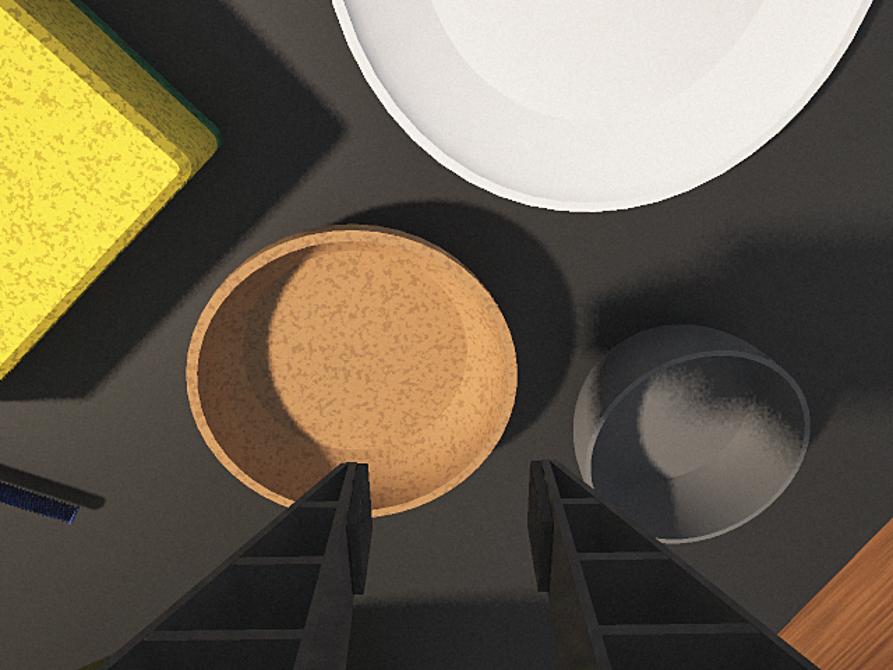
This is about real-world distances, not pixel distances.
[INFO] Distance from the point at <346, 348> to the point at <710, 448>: 13cm
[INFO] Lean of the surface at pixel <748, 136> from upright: 56°
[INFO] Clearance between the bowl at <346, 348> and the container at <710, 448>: 2cm
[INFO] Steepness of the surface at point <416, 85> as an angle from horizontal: 23°
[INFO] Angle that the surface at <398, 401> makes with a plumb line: 90°
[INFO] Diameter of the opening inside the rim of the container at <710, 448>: 6cm
